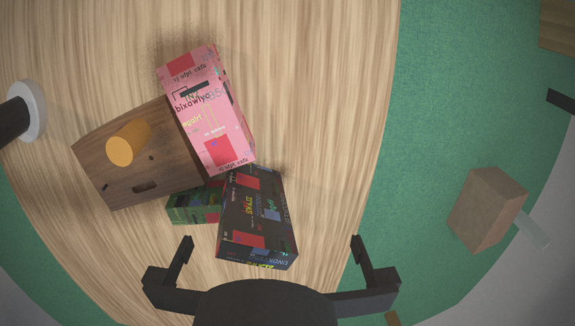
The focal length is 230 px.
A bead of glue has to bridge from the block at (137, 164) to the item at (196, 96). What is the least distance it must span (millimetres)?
7mm
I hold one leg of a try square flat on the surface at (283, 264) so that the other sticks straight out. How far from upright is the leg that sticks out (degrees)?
0 deg
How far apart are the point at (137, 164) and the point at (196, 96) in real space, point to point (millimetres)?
106mm
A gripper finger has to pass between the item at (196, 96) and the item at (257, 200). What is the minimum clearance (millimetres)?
6mm
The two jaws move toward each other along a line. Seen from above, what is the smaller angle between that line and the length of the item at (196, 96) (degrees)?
72 deg
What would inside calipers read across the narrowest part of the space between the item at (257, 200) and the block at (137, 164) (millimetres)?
20mm
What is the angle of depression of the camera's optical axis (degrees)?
59 deg
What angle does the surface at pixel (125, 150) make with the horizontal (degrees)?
0 deg
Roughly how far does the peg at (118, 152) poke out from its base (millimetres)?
44mm
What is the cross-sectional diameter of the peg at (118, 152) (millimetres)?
28mm
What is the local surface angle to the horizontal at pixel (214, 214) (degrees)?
0 deg
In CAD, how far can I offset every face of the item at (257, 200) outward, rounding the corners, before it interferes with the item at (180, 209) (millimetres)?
10mm
